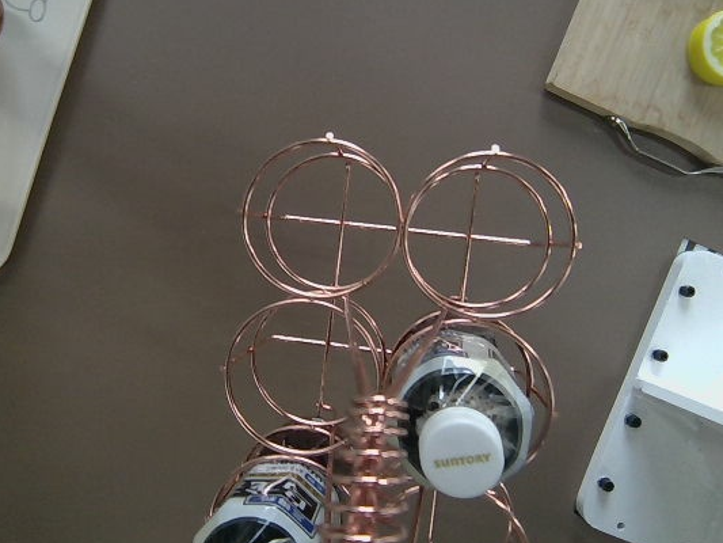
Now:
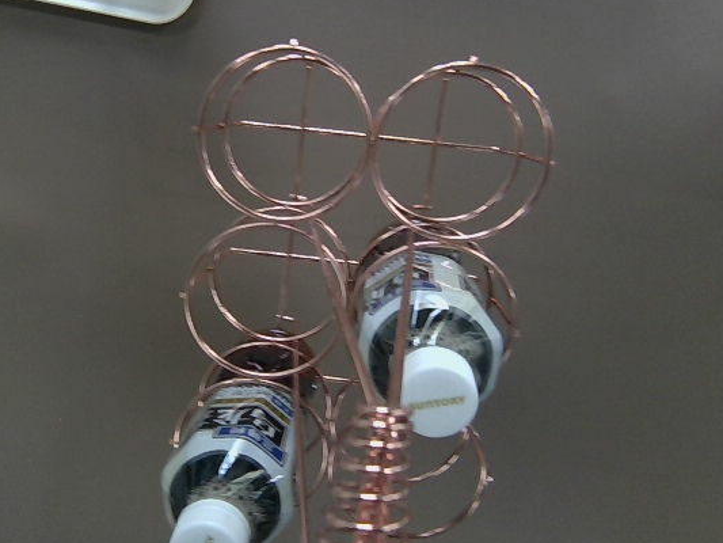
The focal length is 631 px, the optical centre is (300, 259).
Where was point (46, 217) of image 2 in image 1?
out of view
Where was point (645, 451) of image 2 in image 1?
out of view
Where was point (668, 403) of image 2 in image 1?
out of view
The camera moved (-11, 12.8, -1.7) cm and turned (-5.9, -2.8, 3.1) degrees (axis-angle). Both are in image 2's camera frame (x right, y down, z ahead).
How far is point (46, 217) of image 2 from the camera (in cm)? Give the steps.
Match in image 1: out of view, so can't triangulate
Estimated depth: about 55.0 cm
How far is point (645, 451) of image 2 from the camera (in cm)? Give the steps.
Match in image 1: out of view, so can't triangulate
Estimated depth: about 58.6 cm
